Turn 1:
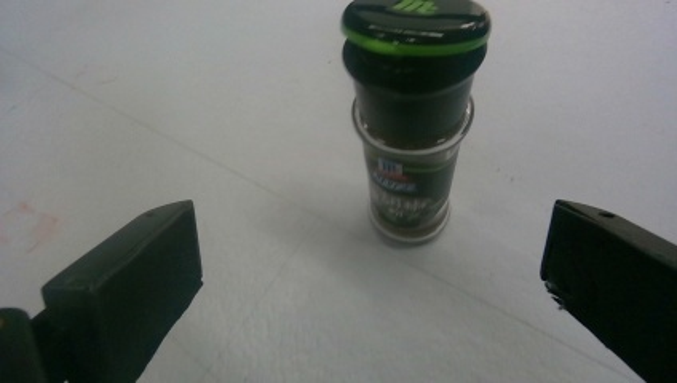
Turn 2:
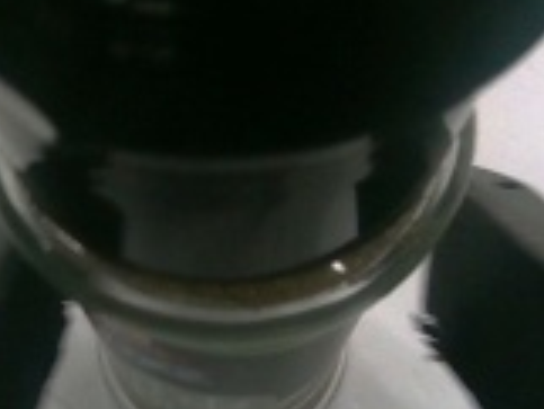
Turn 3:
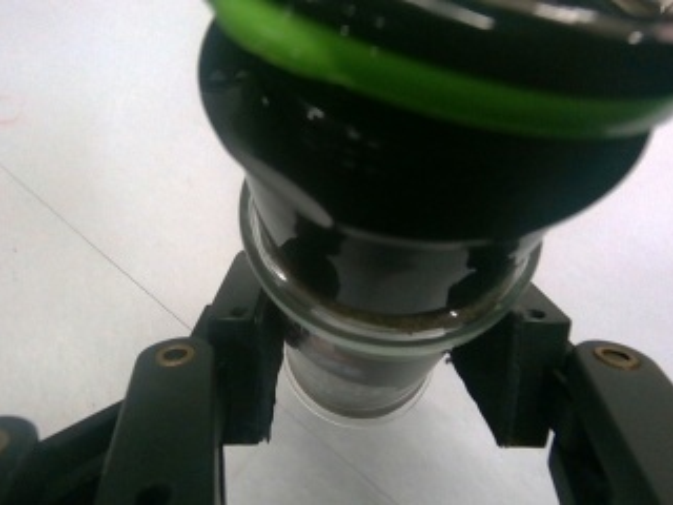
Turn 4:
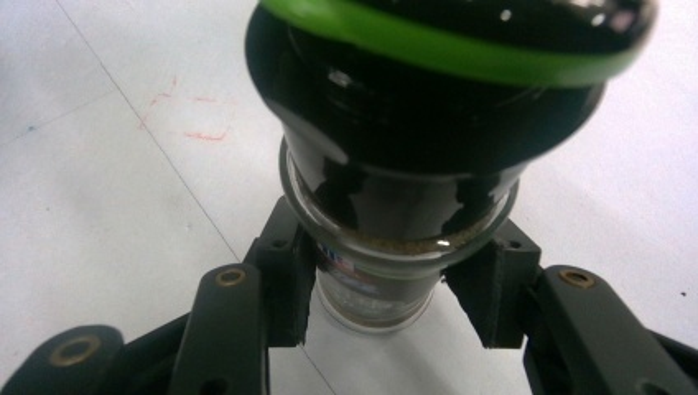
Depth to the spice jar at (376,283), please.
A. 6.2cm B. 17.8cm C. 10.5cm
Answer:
A.
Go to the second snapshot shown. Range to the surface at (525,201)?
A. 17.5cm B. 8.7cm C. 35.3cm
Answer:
B.
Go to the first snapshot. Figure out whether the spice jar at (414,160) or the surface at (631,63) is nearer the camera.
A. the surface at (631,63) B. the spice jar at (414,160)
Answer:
B.
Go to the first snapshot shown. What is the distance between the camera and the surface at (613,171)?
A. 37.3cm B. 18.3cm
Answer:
B.
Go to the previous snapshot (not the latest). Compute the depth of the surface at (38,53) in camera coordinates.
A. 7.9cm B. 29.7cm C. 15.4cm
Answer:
B.
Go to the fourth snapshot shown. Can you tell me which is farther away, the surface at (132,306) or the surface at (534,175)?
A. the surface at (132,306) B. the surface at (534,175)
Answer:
B.
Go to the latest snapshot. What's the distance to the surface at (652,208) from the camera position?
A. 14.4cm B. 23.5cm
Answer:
A.
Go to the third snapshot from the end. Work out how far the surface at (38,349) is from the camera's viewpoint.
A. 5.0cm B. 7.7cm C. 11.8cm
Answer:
B.
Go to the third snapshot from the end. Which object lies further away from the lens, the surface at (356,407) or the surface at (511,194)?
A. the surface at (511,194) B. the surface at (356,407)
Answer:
B.
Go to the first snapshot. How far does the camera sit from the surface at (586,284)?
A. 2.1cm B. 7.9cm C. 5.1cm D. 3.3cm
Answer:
B.
